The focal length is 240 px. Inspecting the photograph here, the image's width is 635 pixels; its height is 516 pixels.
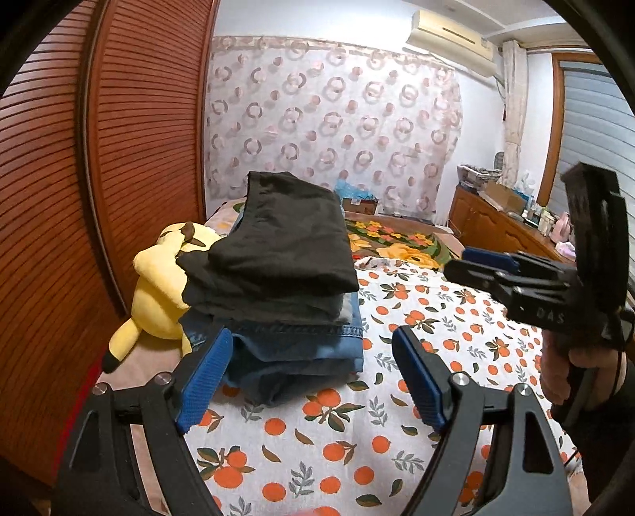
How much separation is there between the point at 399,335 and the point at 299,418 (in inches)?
6.95

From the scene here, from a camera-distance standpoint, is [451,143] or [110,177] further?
[451,143]

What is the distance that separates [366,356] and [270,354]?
0.451ft

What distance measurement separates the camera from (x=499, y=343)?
314 mm

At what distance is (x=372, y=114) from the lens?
168.0cm

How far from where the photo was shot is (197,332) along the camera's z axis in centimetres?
20.6

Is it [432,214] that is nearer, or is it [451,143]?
[451,143]

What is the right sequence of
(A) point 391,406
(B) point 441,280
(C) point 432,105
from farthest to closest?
(C) point 432,105
(B) point 441,280
(A) point 391,406

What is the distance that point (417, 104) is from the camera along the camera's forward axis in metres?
1.577

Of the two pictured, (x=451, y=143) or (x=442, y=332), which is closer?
(x=442, y=332)

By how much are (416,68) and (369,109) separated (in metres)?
0.613

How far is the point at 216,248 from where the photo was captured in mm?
199

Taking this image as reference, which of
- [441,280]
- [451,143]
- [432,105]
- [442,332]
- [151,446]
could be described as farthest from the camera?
[451,143]

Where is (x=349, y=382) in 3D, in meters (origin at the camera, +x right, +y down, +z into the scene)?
(0.045, 0.132, 0.260)

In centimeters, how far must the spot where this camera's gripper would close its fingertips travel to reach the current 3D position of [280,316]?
8.6

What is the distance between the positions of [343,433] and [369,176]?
2044mm

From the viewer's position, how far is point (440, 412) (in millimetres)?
61

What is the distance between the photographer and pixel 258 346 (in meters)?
0.208

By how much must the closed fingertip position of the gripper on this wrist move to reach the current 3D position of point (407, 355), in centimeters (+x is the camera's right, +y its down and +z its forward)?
(4.1, 0.2, -3.8)

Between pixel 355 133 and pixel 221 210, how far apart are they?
1279 millimetres

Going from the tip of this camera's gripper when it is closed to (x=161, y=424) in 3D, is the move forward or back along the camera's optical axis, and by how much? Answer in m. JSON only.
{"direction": "back", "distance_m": 0.081}

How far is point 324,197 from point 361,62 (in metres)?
1.940

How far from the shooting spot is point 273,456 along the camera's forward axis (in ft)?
0.585

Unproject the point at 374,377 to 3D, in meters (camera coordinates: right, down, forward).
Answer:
(0.076, 0.132, 0.265)

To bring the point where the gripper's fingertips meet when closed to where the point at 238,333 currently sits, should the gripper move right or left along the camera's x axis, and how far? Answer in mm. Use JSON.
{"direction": "left", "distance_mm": 64}

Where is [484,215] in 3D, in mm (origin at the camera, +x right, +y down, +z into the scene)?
(1387, -414, 1576)

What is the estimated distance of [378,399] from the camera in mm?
240
